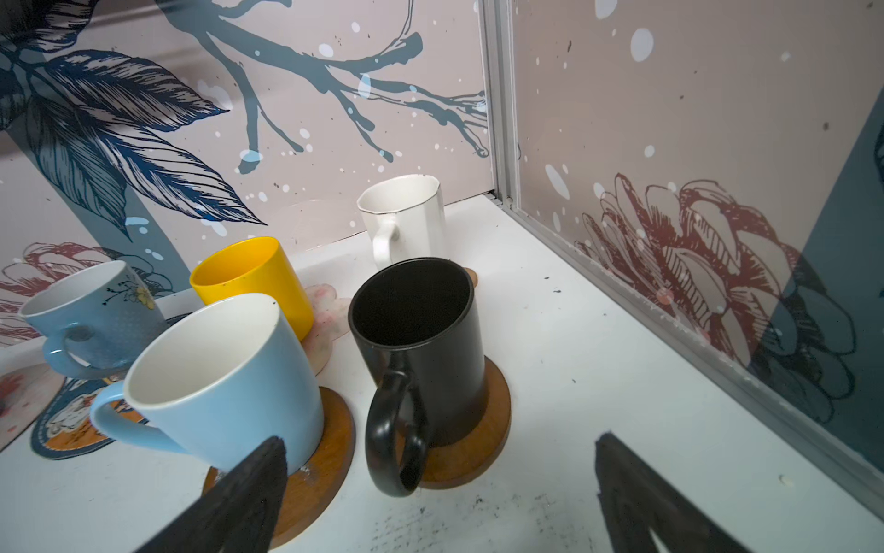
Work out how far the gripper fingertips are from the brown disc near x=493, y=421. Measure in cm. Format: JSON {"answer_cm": 14.3}
